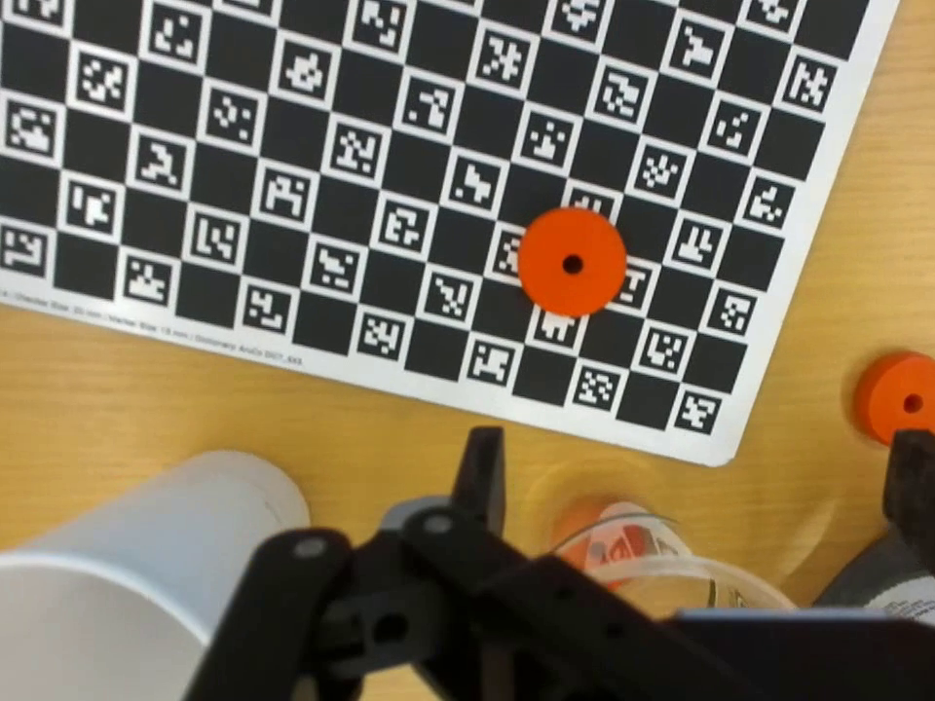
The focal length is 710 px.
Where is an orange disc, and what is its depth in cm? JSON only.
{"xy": [572, 254], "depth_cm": 24.2}
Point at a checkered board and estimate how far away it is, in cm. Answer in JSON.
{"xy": [251, 176], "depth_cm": 23.6}
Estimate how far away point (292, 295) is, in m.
0.248
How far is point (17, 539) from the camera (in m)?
0.269
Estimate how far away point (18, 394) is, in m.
0.257
